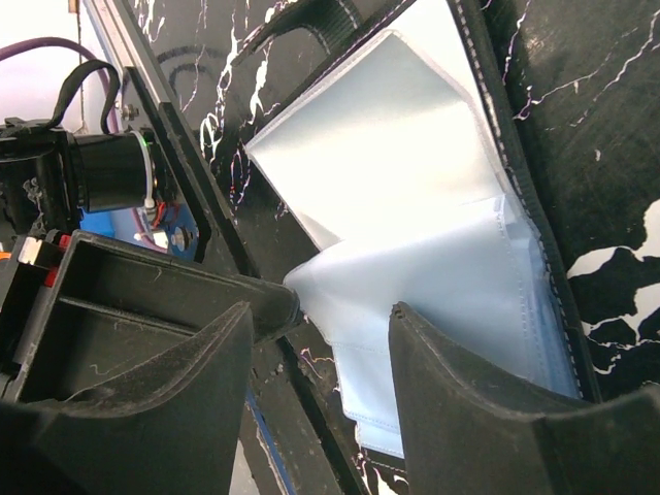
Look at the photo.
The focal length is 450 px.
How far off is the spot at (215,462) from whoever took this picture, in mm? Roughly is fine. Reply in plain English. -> Around 93 millimetres.
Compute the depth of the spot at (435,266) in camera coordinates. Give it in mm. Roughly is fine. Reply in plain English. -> 135 millimetres.
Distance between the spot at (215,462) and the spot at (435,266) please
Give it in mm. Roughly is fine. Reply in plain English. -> 80 millimetres or so.
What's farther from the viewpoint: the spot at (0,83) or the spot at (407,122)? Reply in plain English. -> The spot at (0,83), it's more distant.
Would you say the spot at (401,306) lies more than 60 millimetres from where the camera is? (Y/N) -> Y
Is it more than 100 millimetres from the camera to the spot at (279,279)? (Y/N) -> Y
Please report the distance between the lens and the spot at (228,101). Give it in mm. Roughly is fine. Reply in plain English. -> Roughly 253 millimetres from the viewpoint.
